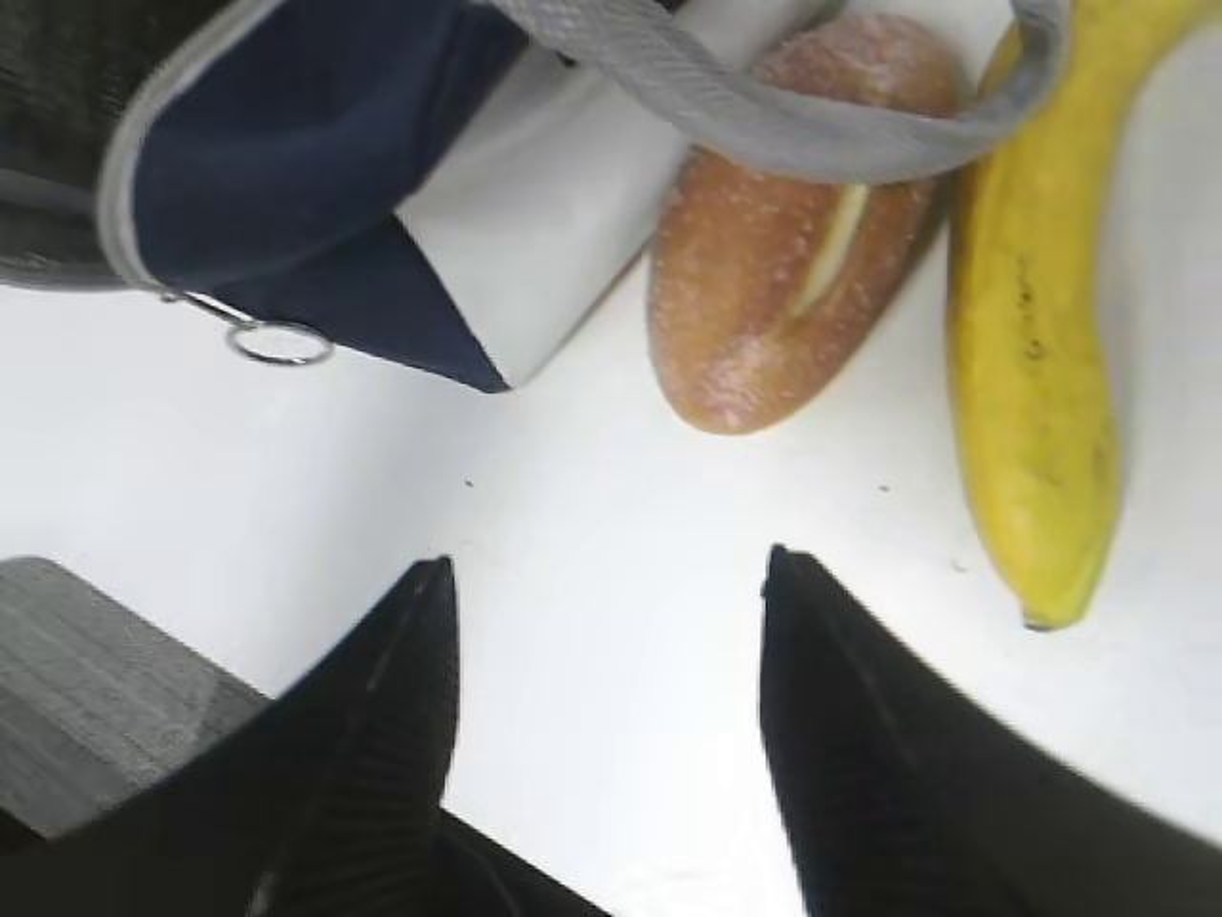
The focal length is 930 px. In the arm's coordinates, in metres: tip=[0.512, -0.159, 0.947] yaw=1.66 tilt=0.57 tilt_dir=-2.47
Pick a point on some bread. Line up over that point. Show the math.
Bread: at (778, 272)
Where the gripper would land: (779, 530)
Gap right in the image ≈ 0.008 m
Gap up in the image ≈ 0.066 m
Image right, in the arm's axes = (cos(yaw), sin(yaw)) = (cos(1.66), sin(1.66)) = (-0.089, 0.996)
Image up, in the arm's axes = (-sin(yaw), cos(yaw)) = (-0.996, -0.089)
Move = gap right × image right + gap up × image up = 0.008 × (-0.089, 0.996) + 0.066 × (-0.996, -0.089) = (-0.066, 0.002) m
New position = tip + move = (0.512, -0.159) + (-0.066, 0.002) = (0.446, -0.157) m
Distance to move = √((-0.066)² + 0.002²) = 0.066 m
Lined up to begin with (within 0.02 m)? 0.066 ≥ 0.02, so no
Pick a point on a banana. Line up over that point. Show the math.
Banana: at (1028, 363)
Where the gripper would land: (779, 530)
Gap right in the image ≈ 0.063 m
Gap up in the image ≈ 0.043 m
Image right, in the arm's axes = (cos(yaw), sin(yaw)) = (cos(1.66), sin(1.66)) = (-0.089, 0.996)
Image up, in the arm's axes = (-sin(yaw), cos(yaw)) = (-0.996, -0.089)
Move = gap right × image right + gap up × image up = 0.063 × (-0.089, 0.996) + 0.043 × (-0.996, -0.089) = (-0.048, 0.059) m
New position = tip + move = (0.512, -0.159) + (-0.048, 0.059) = (0.464, -0.100) m
Distance to move = √((-0.048)² + 0.059²) = 0.076 m
Lined up to begin with (within 0.02 m)? 0.076 ≥ 0.02, so no
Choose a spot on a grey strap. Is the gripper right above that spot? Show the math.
Grey strap: at (770, 128)
Where the gripper would land: (779, 530)
Gap right in the image ≈ 0.012 m
Gap up in the image ≈ 0.083 m
Image right, in the arm's axes = (cos(yaw), sin(yaw)) = (cos(1.66), sin(1.66)) = (-0.089, 0.996)
Image up, in the arm's axes = (-sin(yaw), cos(yaw)) = (-0.996, -0.089)
Move = gap right × image right + gap up × image up = 0.012 × (-0.089, 0.996) + 0.083 × (-0.996, -0.089) = (-0.084, 0.005) m
New position = tip + move = (0.512, -0.159) + (-0.084, 0.005) = (0.428, -0.154) m
Distance to move = √((-0.084)² + 0.005²) = 0.084 m
Lined up (within 0.02 m)? 0.084 ≥ 0.02, so no
